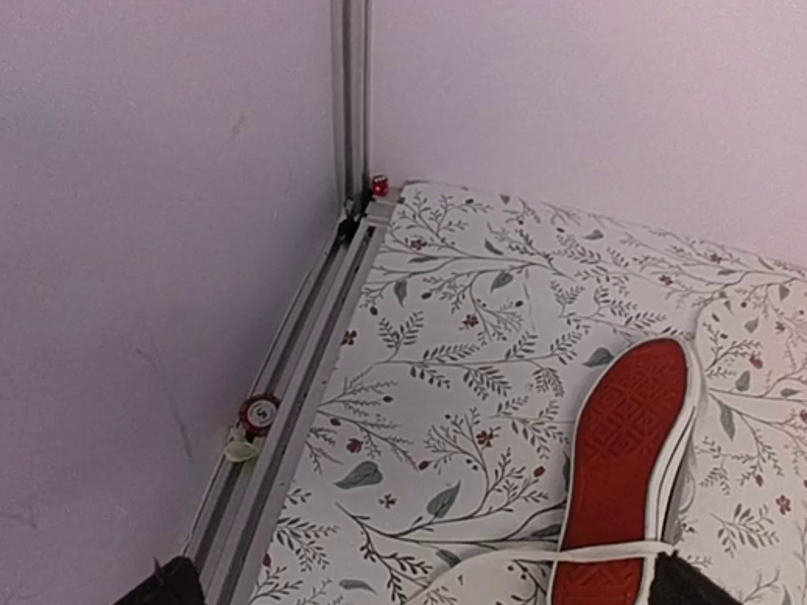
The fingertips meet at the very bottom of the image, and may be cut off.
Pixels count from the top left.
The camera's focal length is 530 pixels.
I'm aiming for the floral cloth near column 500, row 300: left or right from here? right
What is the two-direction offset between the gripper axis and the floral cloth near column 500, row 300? right 6.7 cm and down 9.9 cm
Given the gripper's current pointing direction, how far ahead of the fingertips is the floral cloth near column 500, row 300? 38.3 cm
